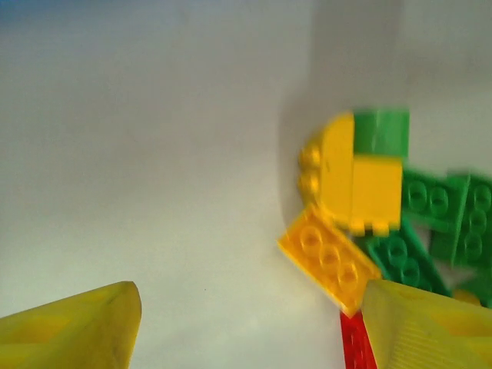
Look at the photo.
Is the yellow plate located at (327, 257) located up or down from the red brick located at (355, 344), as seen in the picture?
up

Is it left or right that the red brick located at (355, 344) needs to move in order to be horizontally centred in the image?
left

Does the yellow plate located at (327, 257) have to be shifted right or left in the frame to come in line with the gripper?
left

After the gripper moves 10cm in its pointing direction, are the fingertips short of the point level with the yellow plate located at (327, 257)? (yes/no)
no

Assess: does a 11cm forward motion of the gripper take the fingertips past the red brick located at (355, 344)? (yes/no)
yes

